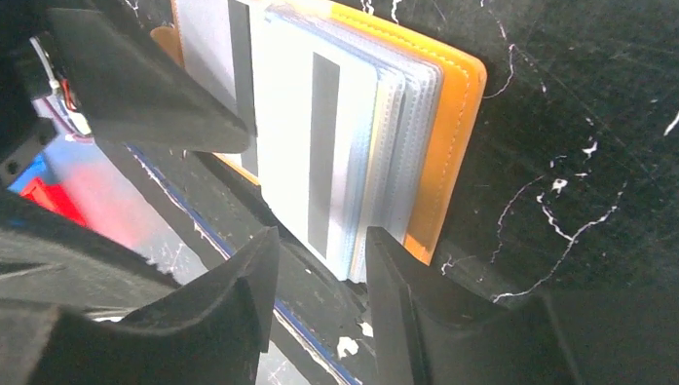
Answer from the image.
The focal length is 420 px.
Tell me the distance from the viewpoint to the holder at <455, 137>.
=> Approx. 0.129 m
Tell me the distance from the viewpoint to the surface at <315, 211>.
=> Approx. 0.167 m
Tell me the distance from the viewpoint to the surface at <616, 171>.
=> Approx. 0.105 m
